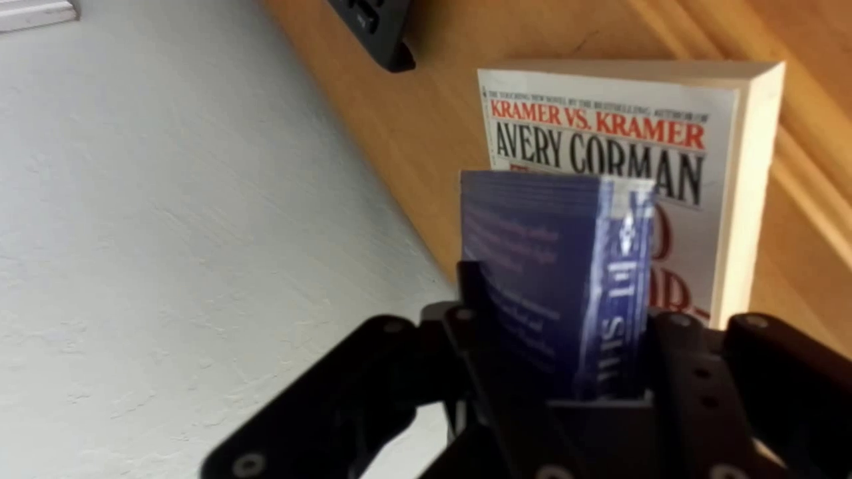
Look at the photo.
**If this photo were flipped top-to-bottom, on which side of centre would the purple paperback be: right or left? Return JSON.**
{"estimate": "right"}

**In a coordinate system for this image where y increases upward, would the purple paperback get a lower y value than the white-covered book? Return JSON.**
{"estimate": "yes"}

